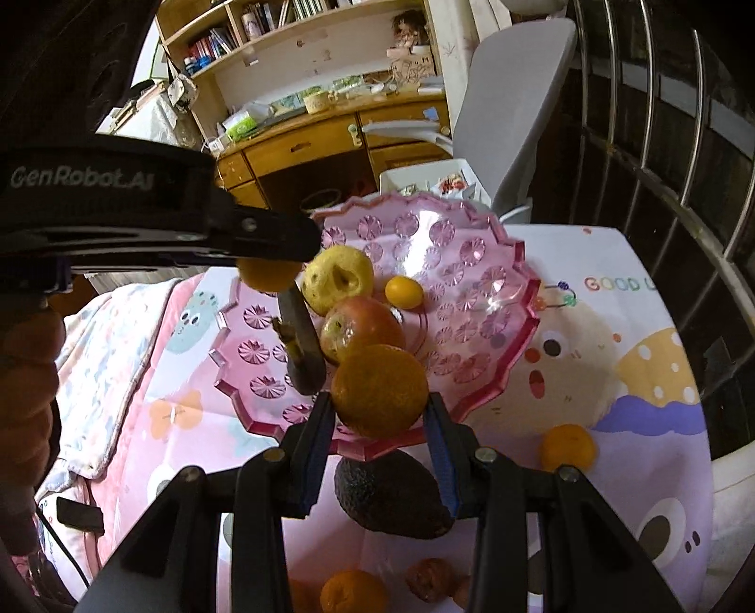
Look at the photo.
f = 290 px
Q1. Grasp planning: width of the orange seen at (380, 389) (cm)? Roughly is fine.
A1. 4 centimetres

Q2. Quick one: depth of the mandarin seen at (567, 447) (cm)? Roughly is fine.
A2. 15 centimetres

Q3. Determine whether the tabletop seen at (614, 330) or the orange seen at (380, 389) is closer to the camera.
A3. The orange

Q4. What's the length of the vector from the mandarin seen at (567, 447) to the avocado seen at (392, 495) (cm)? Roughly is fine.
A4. 12 centimetres

